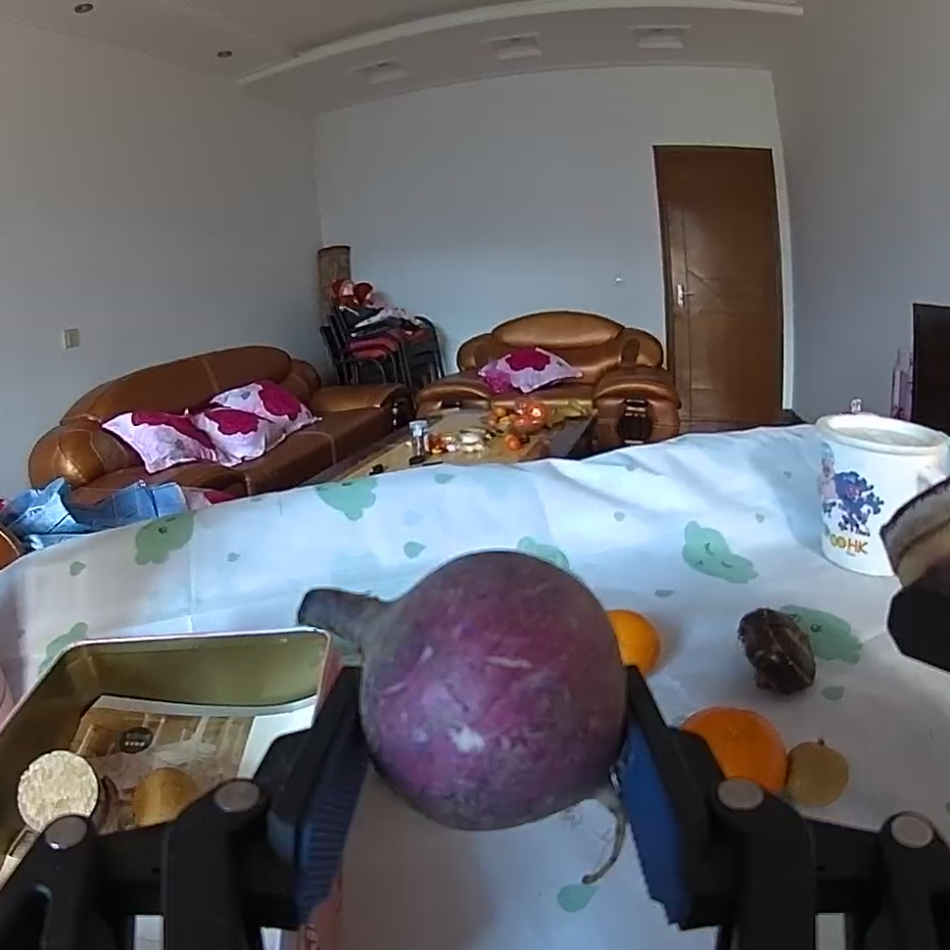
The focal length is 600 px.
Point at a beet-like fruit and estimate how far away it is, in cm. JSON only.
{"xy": [492, 688], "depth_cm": 8.2}
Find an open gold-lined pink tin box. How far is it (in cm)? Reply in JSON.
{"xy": [193, 648], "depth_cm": 26.0}
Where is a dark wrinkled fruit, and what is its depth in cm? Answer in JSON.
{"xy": [776, 648], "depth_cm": 24.6}
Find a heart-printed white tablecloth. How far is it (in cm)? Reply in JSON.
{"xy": [408, 536], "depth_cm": 39.1}
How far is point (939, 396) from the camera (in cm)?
148.5
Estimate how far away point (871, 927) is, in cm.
5.3
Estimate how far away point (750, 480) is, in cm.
43.8
